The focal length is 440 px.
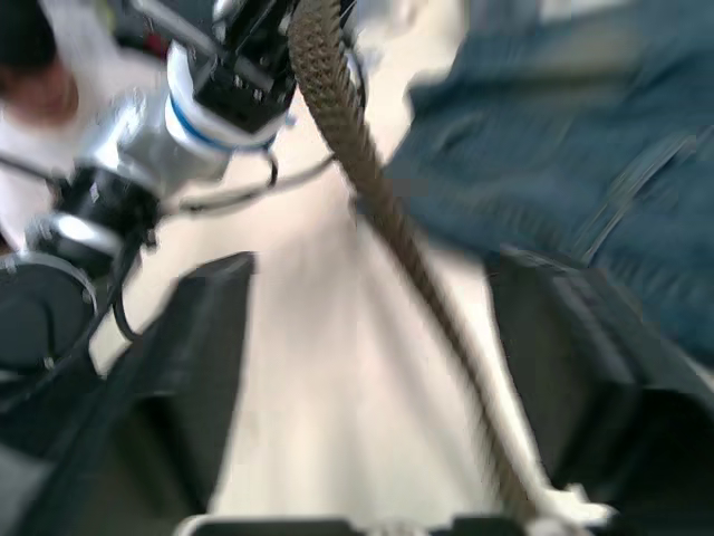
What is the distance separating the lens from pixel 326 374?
0.29 metres

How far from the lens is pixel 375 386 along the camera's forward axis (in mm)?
268

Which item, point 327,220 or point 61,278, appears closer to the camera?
point 61,278

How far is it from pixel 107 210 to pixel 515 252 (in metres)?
0.26

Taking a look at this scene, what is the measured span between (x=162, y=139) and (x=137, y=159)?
0.02 meters

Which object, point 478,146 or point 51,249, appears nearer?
point 51,249

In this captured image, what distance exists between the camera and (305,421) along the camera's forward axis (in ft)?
0.91

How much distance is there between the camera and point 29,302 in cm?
22.9

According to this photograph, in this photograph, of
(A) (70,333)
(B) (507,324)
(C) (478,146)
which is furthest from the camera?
(C) (478,146)

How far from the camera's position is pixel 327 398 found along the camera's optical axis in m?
0.28

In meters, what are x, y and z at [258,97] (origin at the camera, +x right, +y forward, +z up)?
(-0.045, 0.200, 0.076)

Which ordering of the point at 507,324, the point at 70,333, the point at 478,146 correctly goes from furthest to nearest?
the point at 478,146 → the point at 70,333 → the point at 507,324

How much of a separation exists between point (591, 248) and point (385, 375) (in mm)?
141

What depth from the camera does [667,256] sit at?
21.5 cm

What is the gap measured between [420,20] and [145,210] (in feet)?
1.73

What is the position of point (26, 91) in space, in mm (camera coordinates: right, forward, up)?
(-527, 690, 275)

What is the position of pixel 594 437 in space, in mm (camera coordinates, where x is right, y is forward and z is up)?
(35, 62, -25)

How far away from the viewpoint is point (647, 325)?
0.06 metres

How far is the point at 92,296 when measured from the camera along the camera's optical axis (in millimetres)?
251

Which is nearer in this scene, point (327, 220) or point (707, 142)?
point (707, 142)

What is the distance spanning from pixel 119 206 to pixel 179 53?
108 millimetres

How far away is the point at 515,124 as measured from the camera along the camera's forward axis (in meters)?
0.36
